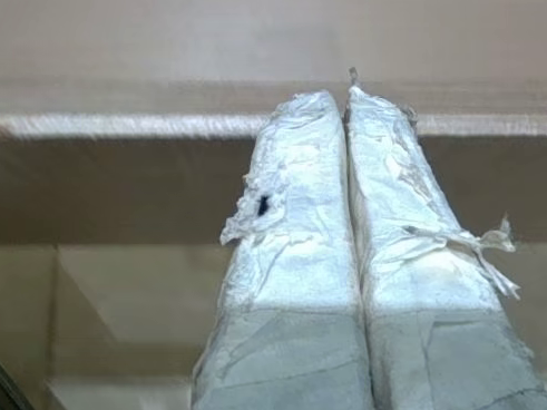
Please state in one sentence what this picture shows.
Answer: The picture shows two fingers with a tattered, pale covering pointing towards the bright edge of a light brown surface.
Is it the case that the point seen at x=120, y=123 is closer to the camera than the spot at pixel x=117, y=282? Reply YES or NO.
Answer: YES
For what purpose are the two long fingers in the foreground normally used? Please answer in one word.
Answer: Gripping
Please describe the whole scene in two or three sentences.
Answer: Two long fingers with a worn, whitish covering extend side by side from the bottom of the view, and their covering is torn and frayed in places. Behind them is a smooth, light brown surface with a bright front edge. Beneath that edge lies a shadowed brown area, with paler tan surfaces lower down.
What is the distance between the camera and the spot at pixel x=143, y=111, in mm?
Answer: 181 millimetres
Which one is closer to the lens, the spot at pixel x=515, y=58 or the spot at pixel x=110, y=286, in this image?
Answer: the spot at pixel x=515, y=58
